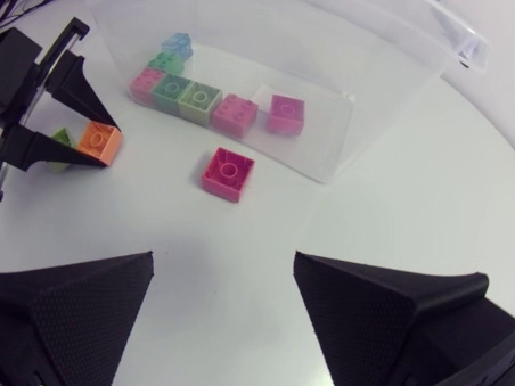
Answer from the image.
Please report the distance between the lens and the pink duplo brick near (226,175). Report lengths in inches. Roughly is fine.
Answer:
Around 8 inches.
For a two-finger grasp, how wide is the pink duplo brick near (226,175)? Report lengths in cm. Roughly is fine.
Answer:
Around 3 centimeters.
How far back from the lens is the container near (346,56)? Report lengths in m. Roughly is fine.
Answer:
Around 0.11 meters.
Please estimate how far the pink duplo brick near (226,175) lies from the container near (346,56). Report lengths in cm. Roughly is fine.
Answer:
Around 12 centimeters.
